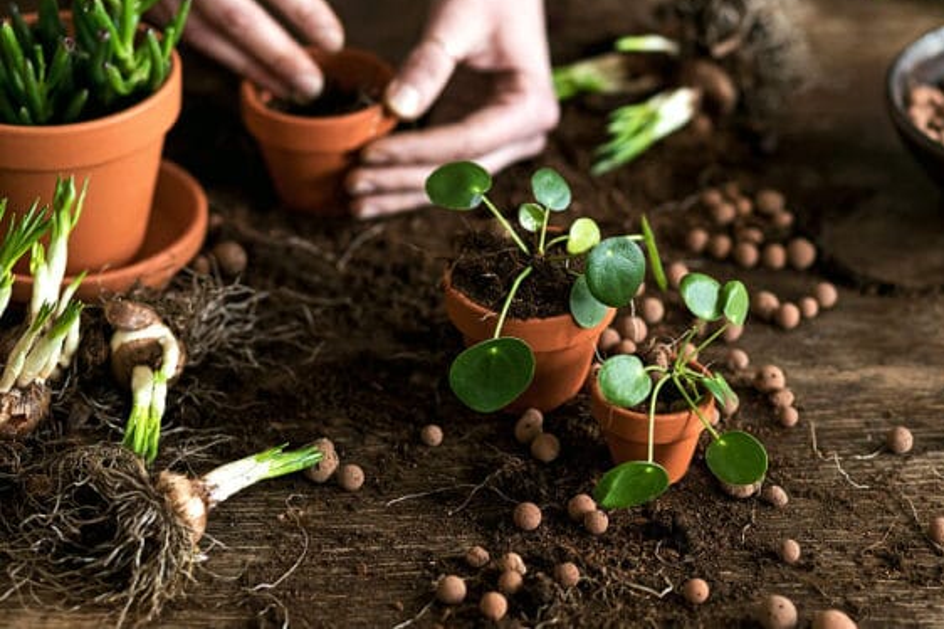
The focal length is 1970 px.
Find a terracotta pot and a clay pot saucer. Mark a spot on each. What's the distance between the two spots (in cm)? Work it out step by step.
Terracotta pot: pixel (543, 342), depth ≈ 90.0 cm
Clay pot saucer: pixel (157, 244), depth ≈ 102.4 cm
Offset across the image ≈ 20.7 cm
Depth offset = 102.4 − 90.0 = 12.4 cm
Total distance = √(offset across the image² + depth offset²) = √(20.7² + 12.4²) = 24.1 cm
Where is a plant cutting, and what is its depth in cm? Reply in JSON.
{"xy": [701, 63], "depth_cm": 117.0}
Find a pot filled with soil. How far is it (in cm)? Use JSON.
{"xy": [533, 293], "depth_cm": 90.6}
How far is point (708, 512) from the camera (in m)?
0.894
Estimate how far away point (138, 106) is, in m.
0.935
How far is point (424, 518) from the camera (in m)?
0.890
